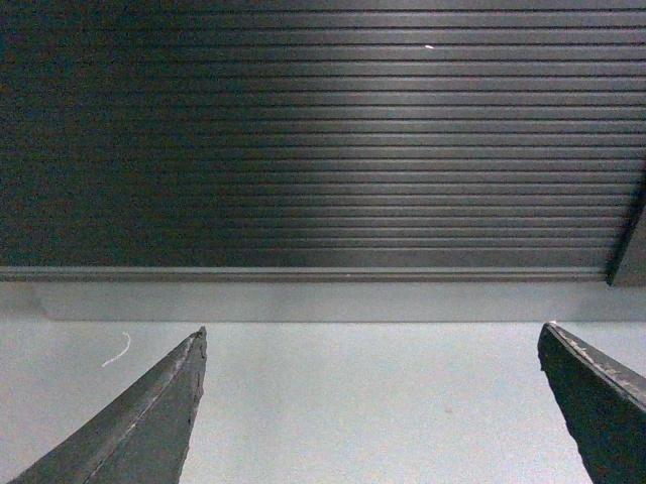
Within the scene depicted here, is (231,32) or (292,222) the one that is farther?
(292,222)

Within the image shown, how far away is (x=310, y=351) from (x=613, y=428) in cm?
80.5

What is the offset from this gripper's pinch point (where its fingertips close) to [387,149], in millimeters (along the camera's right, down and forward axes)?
(88, -197, 599)

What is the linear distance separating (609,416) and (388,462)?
673 millimetres

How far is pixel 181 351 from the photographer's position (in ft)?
0.30

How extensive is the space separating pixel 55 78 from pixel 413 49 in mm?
562

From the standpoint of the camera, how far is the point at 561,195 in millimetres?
737

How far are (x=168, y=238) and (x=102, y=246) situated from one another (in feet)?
0.44

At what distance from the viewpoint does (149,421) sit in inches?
2.91

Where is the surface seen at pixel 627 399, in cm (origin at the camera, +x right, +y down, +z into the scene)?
(5.4, 2.7, 7.4)

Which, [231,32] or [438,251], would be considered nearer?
[231,32]

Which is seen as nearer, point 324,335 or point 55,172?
point 55,172

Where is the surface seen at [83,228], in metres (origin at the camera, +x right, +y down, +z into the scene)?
(-0.473, -0.041, 0.770)

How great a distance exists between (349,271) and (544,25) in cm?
52.4

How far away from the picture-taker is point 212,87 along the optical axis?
650 millimetres

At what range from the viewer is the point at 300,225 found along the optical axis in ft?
2.52

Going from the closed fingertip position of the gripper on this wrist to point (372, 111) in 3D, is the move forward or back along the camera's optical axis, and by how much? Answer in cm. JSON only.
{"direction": "forward", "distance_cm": 56.9}

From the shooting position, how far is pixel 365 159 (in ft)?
2.33

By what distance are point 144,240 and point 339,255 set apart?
14.83 inches

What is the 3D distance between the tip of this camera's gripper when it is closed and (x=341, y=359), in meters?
0.76

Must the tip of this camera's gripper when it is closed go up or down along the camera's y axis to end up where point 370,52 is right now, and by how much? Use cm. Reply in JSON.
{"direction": "up", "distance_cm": 33.0}

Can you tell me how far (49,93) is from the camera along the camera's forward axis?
0.65m

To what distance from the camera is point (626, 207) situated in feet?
2.47

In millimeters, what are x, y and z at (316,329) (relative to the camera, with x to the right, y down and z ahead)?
(-33, 177, 907)

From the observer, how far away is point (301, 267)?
0.81m
